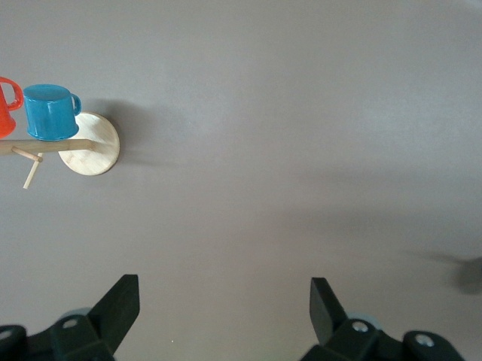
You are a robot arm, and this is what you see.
**My fingers vs the blue cup seen at (50,109): how far apart, left to right in inches?**
11.3 inches to the left

**How far does the hand need to go straight ahead to be even with the blue cup seen at (50,109) in inches?**
11.6 inches

**As seen by the hand camera, should the hand move up or down to line up on the blue cup seen at (50,109)?**
Up

